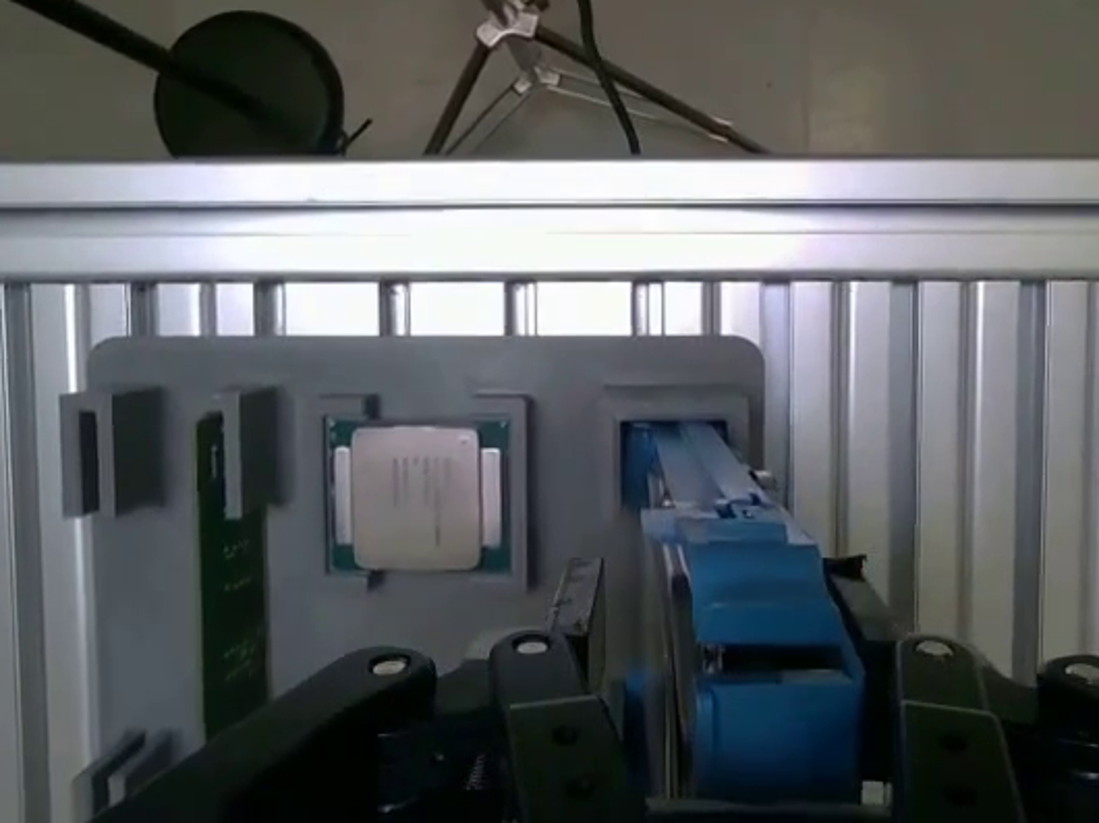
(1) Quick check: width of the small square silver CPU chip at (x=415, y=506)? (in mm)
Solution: 38mm
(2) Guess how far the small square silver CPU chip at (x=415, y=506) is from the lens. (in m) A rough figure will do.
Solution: 0.24m
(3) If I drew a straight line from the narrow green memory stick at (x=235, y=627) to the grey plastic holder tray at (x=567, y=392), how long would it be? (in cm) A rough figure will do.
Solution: 12cm
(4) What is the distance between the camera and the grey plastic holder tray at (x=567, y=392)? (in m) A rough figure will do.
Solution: 0.25m
